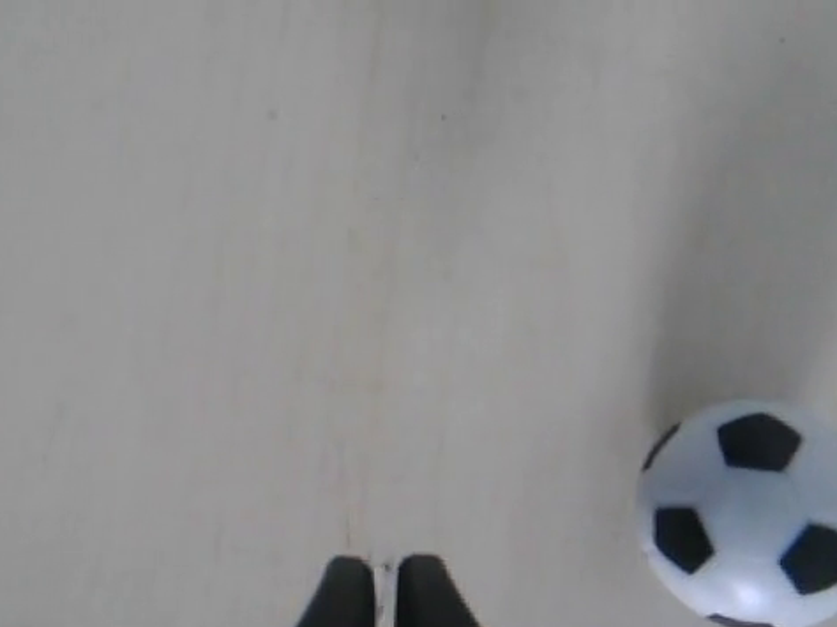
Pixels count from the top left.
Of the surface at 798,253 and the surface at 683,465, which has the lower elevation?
the surface at 798,253
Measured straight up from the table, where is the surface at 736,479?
approximately 2.8 cm
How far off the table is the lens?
approximately 14.4 cm
